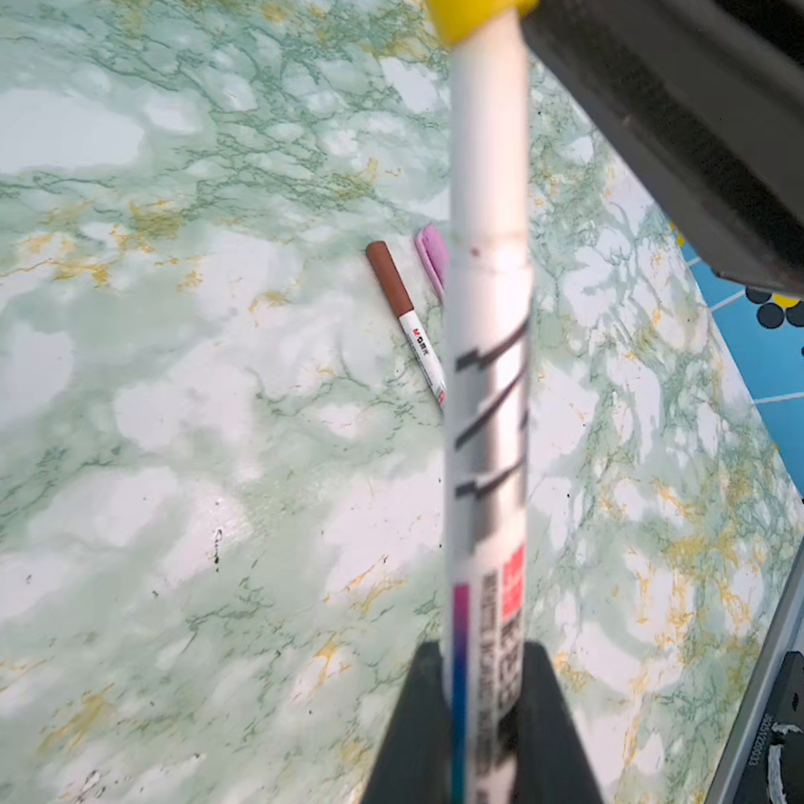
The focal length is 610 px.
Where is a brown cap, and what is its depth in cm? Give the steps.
Pixel: (382, 264)
Opposite edges: (372, 242), (404, 313)
Size in pixels = √((404 − 372)² + (313 − 242)²) = 78 px
Real size ≈ 4.1 cm
Distance = focal length × real size ÷ size in pixels = 610 × 4.1 ÷ 78 = 32.1 cm
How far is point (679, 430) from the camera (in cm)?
52.0
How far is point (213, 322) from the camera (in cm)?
27.1
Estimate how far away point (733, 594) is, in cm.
48.6
